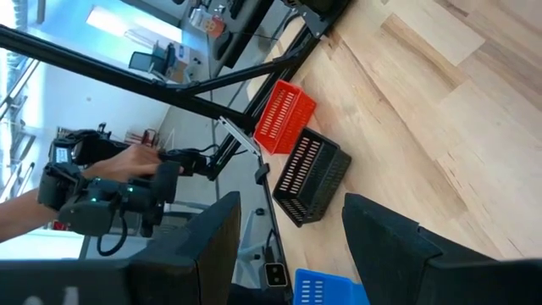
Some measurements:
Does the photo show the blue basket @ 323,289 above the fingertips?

No.

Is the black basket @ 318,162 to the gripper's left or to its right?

I'm going with right.

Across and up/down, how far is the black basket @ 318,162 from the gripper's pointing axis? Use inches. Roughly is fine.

It's 3 inches to the right and 6 inches down in the gripper's frame.

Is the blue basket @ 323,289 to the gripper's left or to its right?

I'm going with right.

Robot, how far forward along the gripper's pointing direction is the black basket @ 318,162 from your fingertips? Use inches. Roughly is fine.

16 inches more.

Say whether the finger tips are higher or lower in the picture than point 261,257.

In the picture, the finger tips appear higher than point 261,257.

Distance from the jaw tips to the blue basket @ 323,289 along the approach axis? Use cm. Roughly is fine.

It's 25 centimeters.

